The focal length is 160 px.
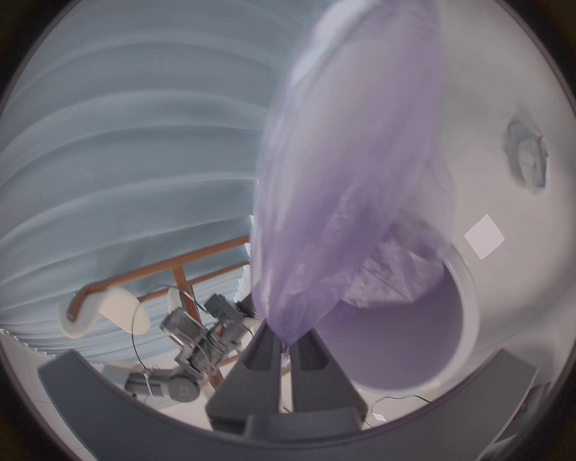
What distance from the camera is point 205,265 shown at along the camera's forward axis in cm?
70.3

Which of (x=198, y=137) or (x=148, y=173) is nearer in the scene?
(x=148, y=173)

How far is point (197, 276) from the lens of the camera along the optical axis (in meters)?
0.682

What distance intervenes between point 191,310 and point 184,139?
1.584ft

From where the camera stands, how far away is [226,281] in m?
1.010

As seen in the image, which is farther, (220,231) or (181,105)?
(220,231)

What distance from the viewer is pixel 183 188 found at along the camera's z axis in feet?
1.427

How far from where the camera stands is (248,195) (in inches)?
23.14

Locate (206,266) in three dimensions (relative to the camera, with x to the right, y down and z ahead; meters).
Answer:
(-0.402, 0.173, 0.708)

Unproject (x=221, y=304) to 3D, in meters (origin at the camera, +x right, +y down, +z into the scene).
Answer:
(-0.119, 0.131, 0.249)

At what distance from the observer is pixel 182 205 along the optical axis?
0.443 metres

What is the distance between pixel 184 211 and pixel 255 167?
273 mm

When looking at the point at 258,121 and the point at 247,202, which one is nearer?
the point at 258,121

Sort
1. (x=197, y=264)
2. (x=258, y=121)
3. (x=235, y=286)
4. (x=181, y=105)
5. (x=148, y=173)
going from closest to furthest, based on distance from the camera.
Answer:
1. (x=181, y=105)
2. (x=148, y=173)
3. (x=258, y=121)
4. (x=197, y=264)
5. (x=235, y=286)

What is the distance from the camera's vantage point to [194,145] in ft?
1.115

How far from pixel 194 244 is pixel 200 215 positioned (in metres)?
0.164

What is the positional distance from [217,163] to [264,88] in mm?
232

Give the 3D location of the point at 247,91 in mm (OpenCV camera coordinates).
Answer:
(-93, -323, 277)

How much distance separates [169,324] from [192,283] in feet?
1.636

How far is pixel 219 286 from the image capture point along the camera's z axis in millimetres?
1009

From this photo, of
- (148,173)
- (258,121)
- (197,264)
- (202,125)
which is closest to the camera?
(148,173)

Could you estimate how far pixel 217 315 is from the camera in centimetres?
24.5

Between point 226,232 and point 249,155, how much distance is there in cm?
34.9
